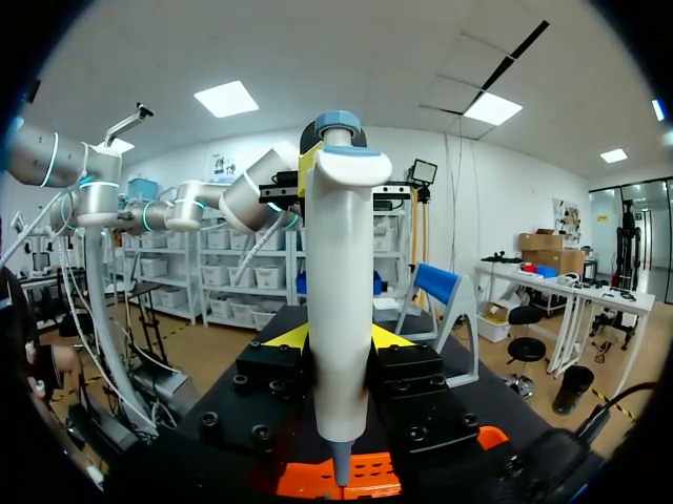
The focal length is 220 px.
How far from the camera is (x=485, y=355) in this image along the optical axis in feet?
5.252

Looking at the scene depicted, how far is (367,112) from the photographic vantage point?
2356 millimetres

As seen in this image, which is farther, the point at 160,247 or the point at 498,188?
the point at 498,188

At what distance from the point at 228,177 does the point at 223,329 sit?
2020 mm

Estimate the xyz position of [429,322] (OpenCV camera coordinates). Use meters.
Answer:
(0.358, 0.313, 0.810)

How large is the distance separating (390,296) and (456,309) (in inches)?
73.32

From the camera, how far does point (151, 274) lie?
229.0 centimetres

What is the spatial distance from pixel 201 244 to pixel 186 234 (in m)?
0.240

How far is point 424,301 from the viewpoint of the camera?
89.85 inches

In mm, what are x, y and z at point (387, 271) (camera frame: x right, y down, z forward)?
(576, 319, 2706)

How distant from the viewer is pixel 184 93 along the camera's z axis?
1.495 meters

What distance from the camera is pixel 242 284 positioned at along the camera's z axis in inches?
89.63

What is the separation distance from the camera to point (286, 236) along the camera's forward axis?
221.6cm

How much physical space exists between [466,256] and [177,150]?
483.5 centimetres

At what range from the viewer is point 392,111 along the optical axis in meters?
2.297

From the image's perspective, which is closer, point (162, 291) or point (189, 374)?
point (189, 374)

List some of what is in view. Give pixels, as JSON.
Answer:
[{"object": "pipette", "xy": [339, 261]}]

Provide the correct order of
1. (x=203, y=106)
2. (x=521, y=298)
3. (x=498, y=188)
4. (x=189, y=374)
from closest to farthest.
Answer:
1. (x=189, y=374)
2. (x=203, y=106)
3. (x=521, y=298)
4. (x=498, y=188)
